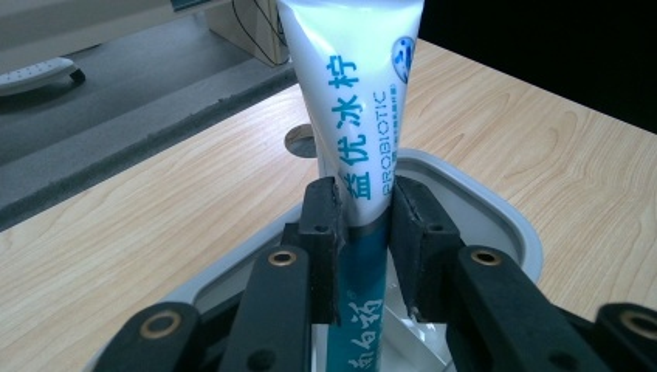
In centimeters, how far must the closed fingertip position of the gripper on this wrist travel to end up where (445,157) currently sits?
22.0

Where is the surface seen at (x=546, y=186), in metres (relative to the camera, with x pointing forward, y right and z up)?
(0.283, 0.187, -0.001)

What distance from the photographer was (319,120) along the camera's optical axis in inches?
3.53

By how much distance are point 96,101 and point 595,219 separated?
1595 millimetres

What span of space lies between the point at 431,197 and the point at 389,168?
1.4cm

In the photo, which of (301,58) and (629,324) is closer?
(629,324)

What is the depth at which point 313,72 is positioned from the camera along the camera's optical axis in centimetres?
8.6

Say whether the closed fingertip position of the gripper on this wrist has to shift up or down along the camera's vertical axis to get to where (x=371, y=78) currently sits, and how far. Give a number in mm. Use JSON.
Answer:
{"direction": "up", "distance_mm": 34}

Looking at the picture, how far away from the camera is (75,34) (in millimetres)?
962

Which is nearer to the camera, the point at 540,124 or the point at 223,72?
the point at 540,124

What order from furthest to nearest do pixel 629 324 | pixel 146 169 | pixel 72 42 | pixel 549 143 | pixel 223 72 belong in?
pixel 223 72 → pixel 72 42 → pixel 549 143 → pixel 146 169 → pixel 629 324

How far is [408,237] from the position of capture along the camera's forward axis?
8.3 centimetres

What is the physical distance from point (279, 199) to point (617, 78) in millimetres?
845

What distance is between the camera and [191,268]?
0.234m

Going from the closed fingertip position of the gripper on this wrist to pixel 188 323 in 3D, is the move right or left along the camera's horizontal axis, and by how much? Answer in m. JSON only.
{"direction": "left", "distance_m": 0.034}

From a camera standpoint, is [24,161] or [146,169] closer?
[146,169]

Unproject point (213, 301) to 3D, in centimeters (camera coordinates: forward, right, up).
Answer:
(11.3, -3.9, -3.9)

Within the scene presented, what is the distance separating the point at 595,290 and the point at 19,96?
1.861 metres

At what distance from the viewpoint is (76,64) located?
4.968ft

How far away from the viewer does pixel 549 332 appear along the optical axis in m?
0.052

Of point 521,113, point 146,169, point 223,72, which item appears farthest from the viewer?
point 223,72

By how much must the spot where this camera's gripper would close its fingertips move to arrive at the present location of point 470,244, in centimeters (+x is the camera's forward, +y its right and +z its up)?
(3.1, 5.1, -1.9)

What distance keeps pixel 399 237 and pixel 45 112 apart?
165.1 cm

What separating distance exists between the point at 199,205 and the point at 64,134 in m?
1.269

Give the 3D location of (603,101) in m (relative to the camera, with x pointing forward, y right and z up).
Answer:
(0.772, 0.642, 0.194)

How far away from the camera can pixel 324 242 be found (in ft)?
0.250

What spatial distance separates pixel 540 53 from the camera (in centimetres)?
81.5
